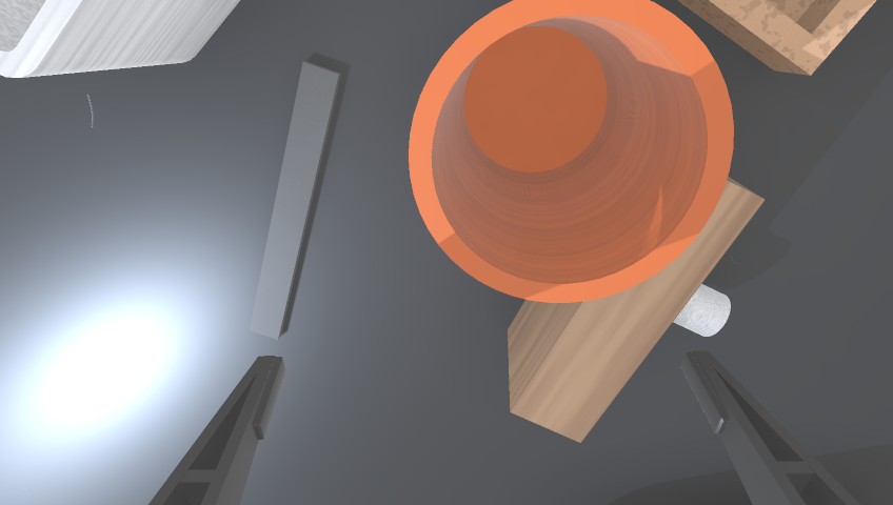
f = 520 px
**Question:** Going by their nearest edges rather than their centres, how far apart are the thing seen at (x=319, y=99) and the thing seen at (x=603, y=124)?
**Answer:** 0.036 metres

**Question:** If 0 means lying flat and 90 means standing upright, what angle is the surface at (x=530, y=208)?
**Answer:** 90°

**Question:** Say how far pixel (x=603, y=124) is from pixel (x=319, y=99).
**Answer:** 0.089 metres

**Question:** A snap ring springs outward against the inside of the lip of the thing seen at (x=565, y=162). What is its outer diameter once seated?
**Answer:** 0.045 metres

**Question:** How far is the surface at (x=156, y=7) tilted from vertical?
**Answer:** 0°

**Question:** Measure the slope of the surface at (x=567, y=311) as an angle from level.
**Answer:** 90°

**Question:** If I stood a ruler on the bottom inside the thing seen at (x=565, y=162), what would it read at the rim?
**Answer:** 0.081 metres

